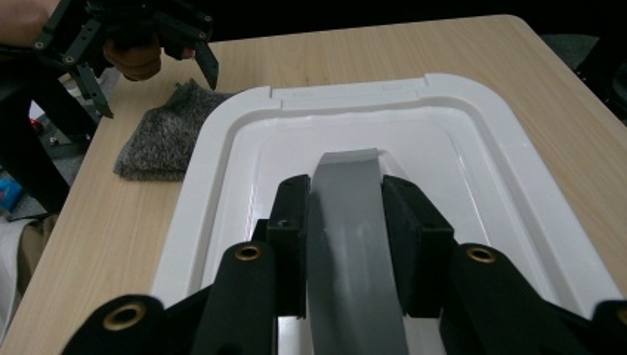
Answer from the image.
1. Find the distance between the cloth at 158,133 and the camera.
around 31.7 cm
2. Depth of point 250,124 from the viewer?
around 18.2 cm
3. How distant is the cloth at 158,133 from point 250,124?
around 18.0 cm
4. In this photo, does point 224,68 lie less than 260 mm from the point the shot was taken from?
no
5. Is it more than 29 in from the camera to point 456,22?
no
